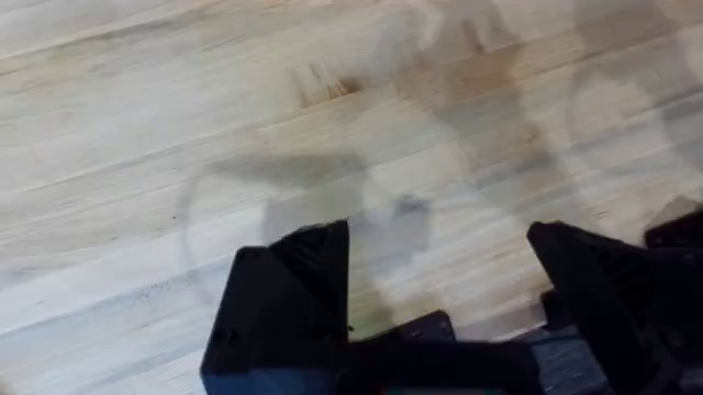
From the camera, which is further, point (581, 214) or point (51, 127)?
point (581, 214)

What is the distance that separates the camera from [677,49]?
540 millimetres

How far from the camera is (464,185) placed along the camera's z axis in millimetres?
502

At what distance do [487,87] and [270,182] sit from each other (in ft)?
0.96

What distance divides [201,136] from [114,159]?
9.6cm

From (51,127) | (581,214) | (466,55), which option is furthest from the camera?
(581,214)

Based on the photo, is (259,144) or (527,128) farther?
(527,128)

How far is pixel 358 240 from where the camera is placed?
0.48 m

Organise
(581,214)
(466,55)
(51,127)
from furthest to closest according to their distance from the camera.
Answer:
(581,214) > (466,55) > (51,127)

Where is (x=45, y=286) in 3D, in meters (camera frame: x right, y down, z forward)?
(-0.330, 0.093, 0.436)

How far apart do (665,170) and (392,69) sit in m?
0.40

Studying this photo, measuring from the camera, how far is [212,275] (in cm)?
46.2

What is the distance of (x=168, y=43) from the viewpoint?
1.459 ft

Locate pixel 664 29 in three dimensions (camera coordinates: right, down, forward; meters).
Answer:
(0.423, -0.231, 0.536)

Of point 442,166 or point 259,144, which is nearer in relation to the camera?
point 259,144

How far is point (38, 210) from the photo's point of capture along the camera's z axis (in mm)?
432

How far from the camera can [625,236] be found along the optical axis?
53.8 cm

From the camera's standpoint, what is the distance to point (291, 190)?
471 mm

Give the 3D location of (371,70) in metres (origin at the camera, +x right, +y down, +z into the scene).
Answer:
(0.028, -0.157, 0.479)

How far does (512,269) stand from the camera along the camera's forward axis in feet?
1.70

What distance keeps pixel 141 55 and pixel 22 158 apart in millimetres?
167

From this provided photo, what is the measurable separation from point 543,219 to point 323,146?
29.9 centimetres

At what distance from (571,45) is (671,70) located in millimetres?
152
